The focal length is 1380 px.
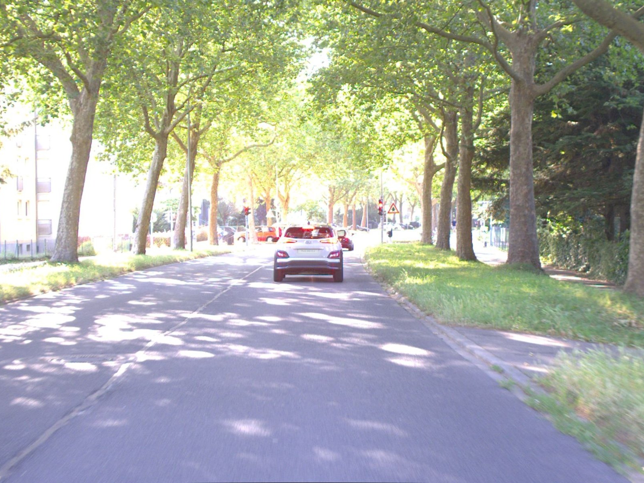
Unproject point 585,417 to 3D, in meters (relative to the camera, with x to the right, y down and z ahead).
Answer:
(2.03, 1.35, 10.67)

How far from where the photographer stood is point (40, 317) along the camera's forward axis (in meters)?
23.7

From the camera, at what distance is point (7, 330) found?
2085cm

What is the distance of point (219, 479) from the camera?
845cm

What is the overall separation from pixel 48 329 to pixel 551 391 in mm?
10165

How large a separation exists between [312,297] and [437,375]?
16447mm

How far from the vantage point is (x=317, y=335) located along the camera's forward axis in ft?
66.0

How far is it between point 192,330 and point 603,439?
11.9 m

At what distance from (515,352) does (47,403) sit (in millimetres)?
7273

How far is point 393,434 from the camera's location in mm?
10342

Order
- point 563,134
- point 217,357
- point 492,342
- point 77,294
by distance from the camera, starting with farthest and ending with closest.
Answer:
point 563,134
point 77,294
point 492,342
point 217,357

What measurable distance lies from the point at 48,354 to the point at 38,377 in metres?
2.73

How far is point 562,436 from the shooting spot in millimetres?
10199

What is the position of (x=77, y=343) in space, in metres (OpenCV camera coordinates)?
(-3.26, 1.36, 18.37)

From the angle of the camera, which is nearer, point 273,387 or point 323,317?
point 273,387

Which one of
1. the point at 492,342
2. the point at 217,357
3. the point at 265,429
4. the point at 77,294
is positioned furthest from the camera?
the point at 77,294

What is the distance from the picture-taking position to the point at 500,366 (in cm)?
1557

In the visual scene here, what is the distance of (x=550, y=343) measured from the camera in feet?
63.7

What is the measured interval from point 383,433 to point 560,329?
10.3 metres

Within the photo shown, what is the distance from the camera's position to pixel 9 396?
12.7 m

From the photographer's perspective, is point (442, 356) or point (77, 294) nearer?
point (442, 356)

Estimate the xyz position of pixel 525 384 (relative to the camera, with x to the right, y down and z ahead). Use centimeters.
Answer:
(200, 140, 1356)
